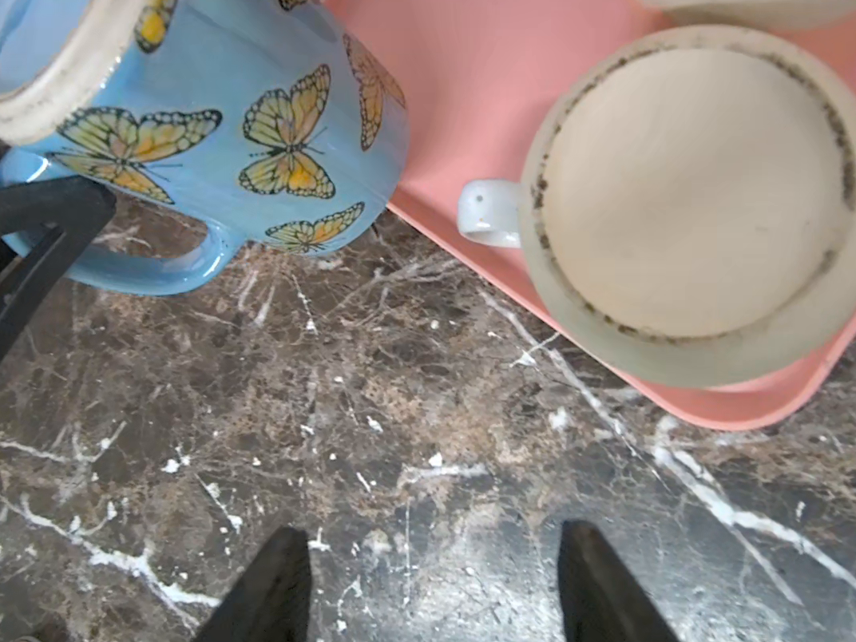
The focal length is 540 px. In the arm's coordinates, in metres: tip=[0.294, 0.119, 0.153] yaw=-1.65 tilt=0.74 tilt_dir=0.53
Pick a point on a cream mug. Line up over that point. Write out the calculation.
Cream mug: at (694, 216)
Going straight down, the gripper lands at: (588, 418)
Gap right in the image ≈ 0.044 m
Gap up in the image ≈ 0.059 m
Image right, in the arm's axes = (cos(yaw), sin(yaw)) = (cos(-1.65), sin(-1.65)) = (-0.079, -0.997)
Image up, in the arm's axes = (-sin(yaw), cos(yaw)) = (0.997, -0.079)
Move = gap right * image right + gap up * image up = 0.044 * (-0.079, -0.997) + 0.059 * (0.997, -0.079) = (0.055, -0.049) m
Goal = tip + move = (0.294, 0.119) + (0.055, -0.049) = (0.349, 0.070) m
Distance to move = sqrt(0.055^2 + (-0.049)^2) = 0.074 m
Lined up already (within 0.02 m)? 0.074 >= 0.02, so no
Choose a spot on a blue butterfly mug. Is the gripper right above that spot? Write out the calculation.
Blue butterfly mug: at (167, 73)
Going straight down, the gripper lands at: (588, 418)
Gap right in the image ≈ -0.070 m
Gap up in the image ≈ 0.094 m
Image right, in the arm's axes = (cos(yaw), sin(yaw)) = (cos(-1.65), sin(-1.65)) = (-0.079, -0.997)
Image up, in the arm's axes = (-sin(yaw), cos(yaw)) = (0.997, -0.079)
Move = gap right * image right + gap up * image up = -0.070 * (-0.079, -0.997) + 0.094 * (0.997, -0.079) = (0.099, 0.062) m
Goal = tip + move = (0.294, 0.119) + (0.099, 0.062) = (0.393, 0.181) m
Distance to move = sqrt(0.099^2 + 0.062^2) = 0.117 m
Lined up (within 0.02 m)? 0.117 >= 0.02, so no
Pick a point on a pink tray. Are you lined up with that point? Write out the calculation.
Pink tray: at (486, 37)
Going straight down, the gripper lands at: (588, 418)
Gap right in the image ≈ -0.040 m
Gap up in the image ≈ 0.160 m
Image right, in the arm's axes = (cos(yaw), sin(yaw)) = (cos(-1.65), sin(-1.65)) = (-0.079, -0.997)
Image up, in the arm's axes = (-sin(yaw), cos(yaw)) = (0.997, -0.079)
Move = gap right * image right + gap up * image up = -0.040 * (-0.079, -0.997) + 0.160 * (0.997, -0.079) = (0.163, 0.027) m
Goal = tip + move = (0.294, 0.119) + (0.163, 0.027) = (0.457, 0.146) m
Distance to move = sqrt(0.163^2 + 0.027^2) = 0.165 m
Lined up (within 0.02 m)? 0.165 >= 0.02, so no
